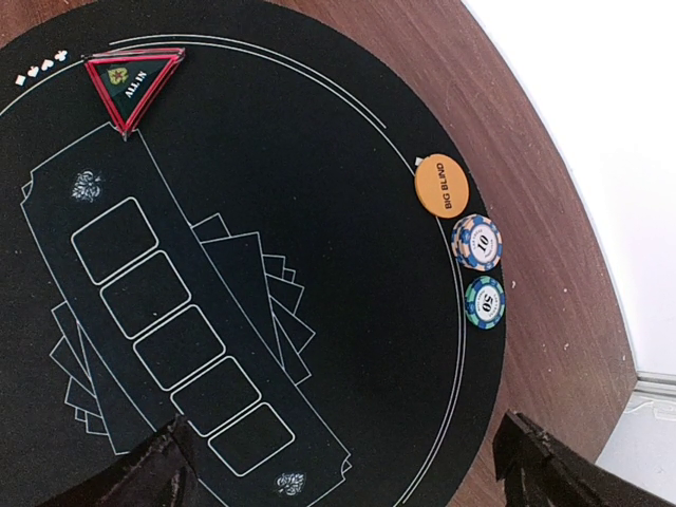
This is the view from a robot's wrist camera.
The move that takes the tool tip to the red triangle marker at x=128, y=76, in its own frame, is 0.134 meters left, 0.115 meters up and 0.140 meters forward.
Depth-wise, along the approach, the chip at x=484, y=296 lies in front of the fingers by 0.160 meters.
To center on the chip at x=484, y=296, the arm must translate right.
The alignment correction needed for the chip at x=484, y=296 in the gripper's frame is 0.105 meters right and 0.048 meters down.
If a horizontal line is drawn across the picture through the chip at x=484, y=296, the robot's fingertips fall below it.
